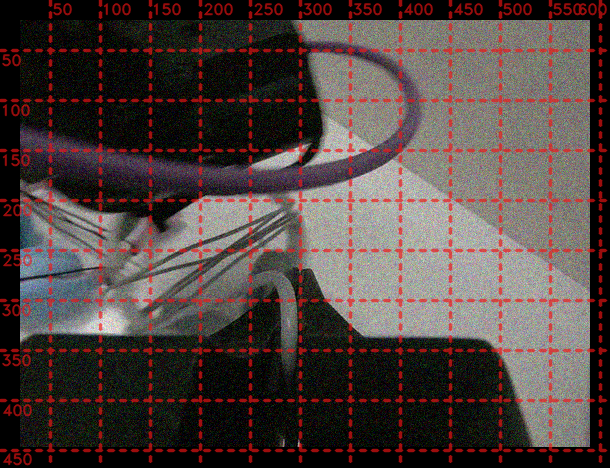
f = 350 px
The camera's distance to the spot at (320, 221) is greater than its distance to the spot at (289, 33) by 43.4 centimeters.
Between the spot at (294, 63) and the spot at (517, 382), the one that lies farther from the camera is the spot at (517, 382).
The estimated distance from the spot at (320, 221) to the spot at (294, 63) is 42.9 centimeters.
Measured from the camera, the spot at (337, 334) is 7.8 centimeters away.
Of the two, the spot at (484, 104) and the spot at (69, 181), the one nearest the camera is the spot at (69, 181).
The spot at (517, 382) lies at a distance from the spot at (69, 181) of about 60.1 centimeters.
